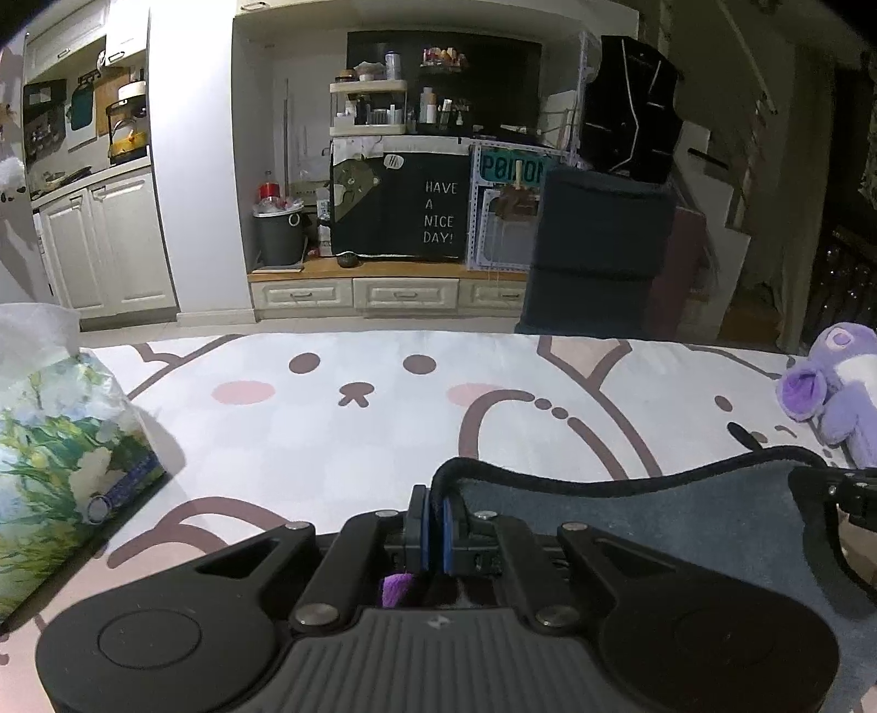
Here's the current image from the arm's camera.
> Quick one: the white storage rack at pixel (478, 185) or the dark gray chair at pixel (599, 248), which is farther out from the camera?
white storage rack
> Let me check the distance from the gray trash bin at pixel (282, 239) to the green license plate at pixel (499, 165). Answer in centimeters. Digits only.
101.6
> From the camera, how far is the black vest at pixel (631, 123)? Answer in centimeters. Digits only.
127.6
